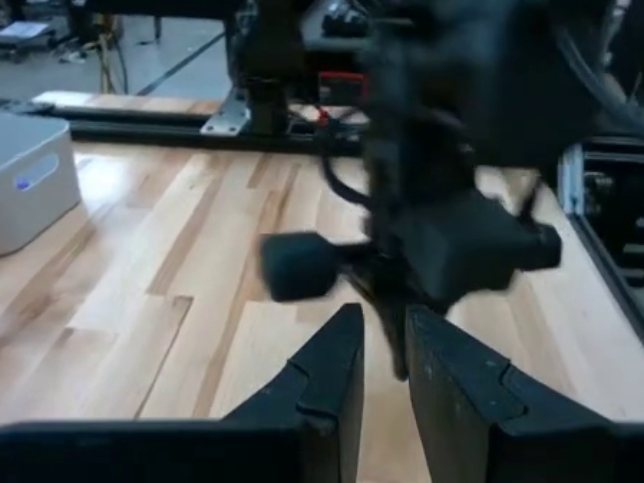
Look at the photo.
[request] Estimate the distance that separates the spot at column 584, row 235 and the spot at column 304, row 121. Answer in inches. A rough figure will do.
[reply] 15
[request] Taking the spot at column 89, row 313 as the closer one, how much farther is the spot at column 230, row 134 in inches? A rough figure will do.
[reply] 9
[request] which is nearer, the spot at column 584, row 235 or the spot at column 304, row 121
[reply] spot at column 584, row 235
